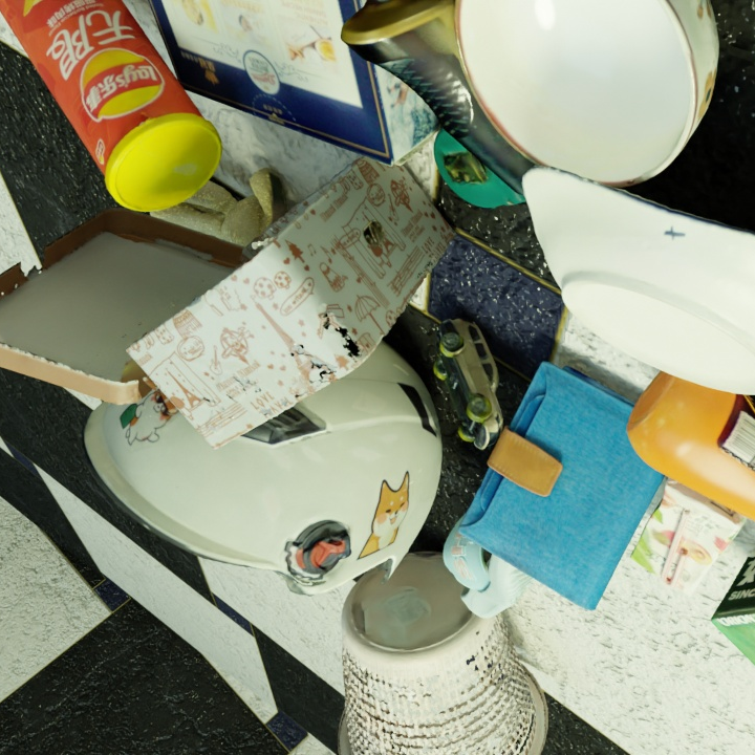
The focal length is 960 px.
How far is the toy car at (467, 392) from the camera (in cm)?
65.5
